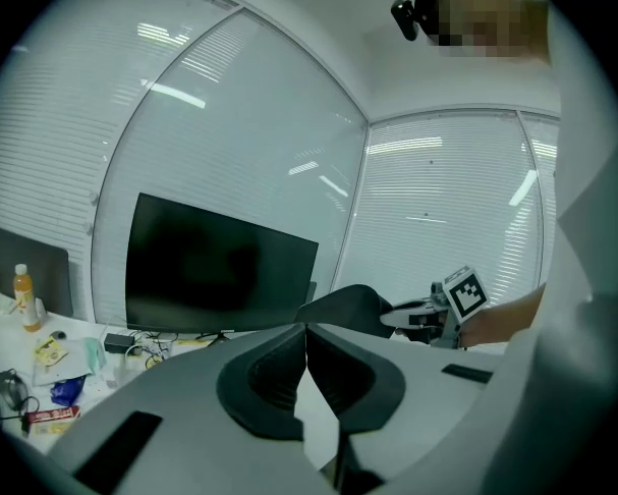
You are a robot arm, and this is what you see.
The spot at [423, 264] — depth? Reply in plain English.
I'd say 28.5 inches.
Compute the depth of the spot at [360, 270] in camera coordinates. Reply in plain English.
Roughly 38.3 inches from the viewpoint.
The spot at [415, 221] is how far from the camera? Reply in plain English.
Its depth is about 30.9 inches.
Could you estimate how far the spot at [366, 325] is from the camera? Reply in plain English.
Depth: 10.5 inches.
